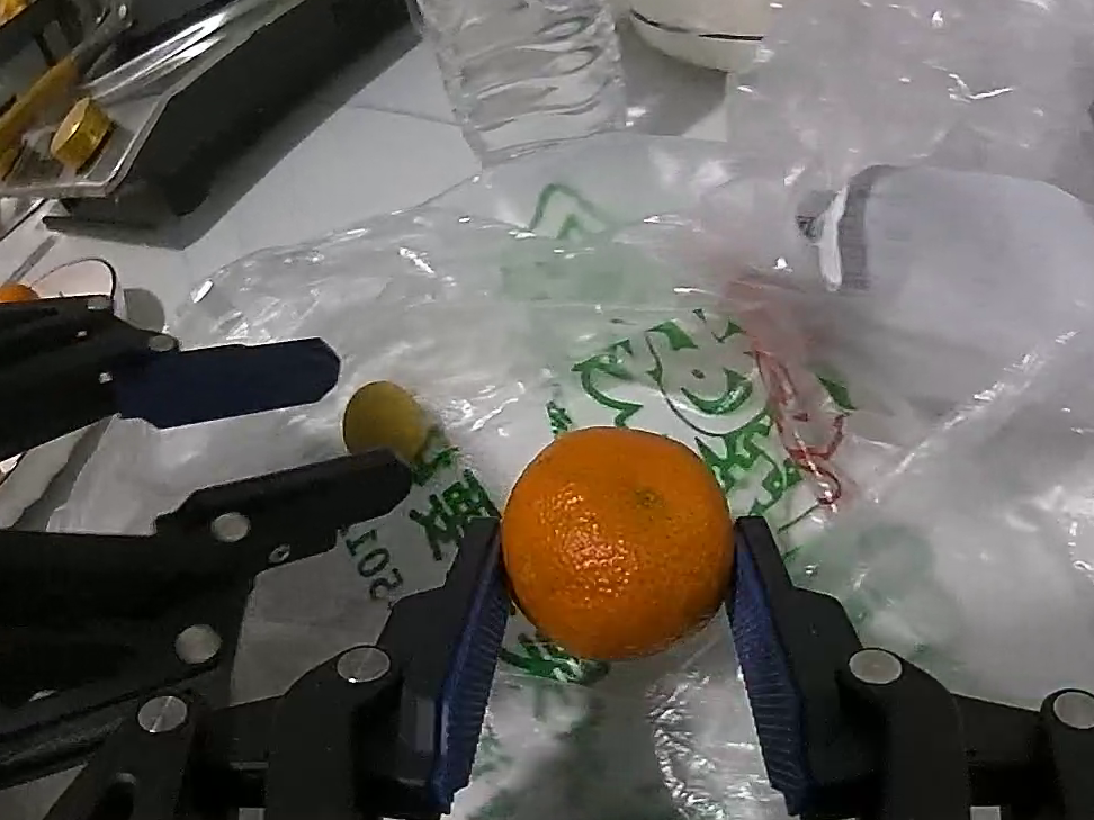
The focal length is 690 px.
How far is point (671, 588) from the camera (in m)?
0.099
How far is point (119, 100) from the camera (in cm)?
33.3
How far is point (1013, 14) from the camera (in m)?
0.109
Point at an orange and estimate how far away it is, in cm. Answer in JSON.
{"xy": [616, 528], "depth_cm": 10.0}
